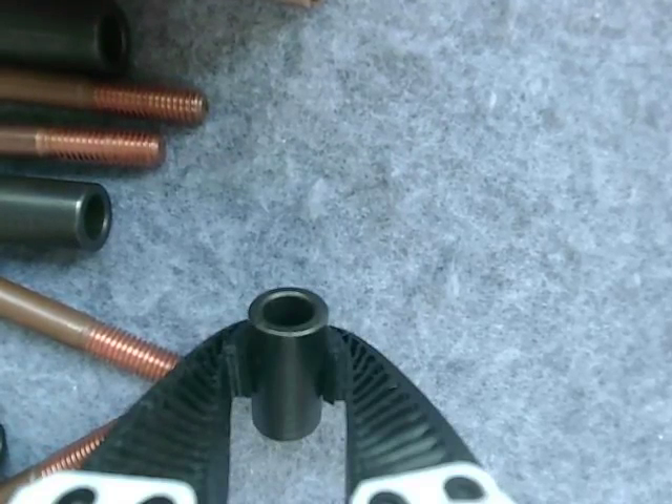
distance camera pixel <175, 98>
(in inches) 5.0
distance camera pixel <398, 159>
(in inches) 5.2
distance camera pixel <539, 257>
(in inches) 5.2
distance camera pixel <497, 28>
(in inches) 5.0
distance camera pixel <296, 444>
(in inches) 5.5
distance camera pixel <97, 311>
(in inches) 5.5
